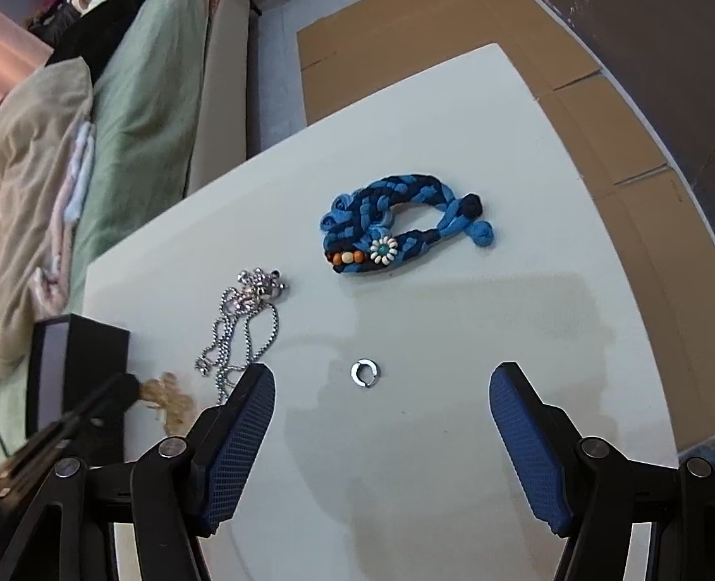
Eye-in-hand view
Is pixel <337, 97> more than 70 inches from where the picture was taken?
No.
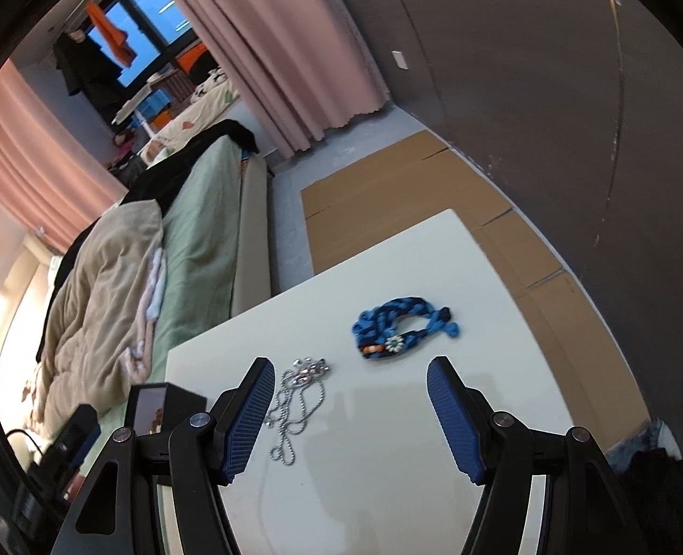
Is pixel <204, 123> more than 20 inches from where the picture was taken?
Yes.
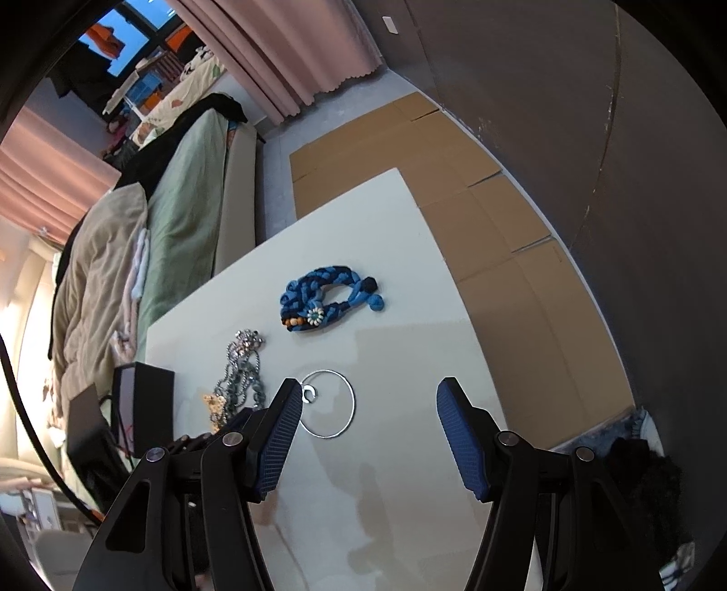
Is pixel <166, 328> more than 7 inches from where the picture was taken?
Yes.
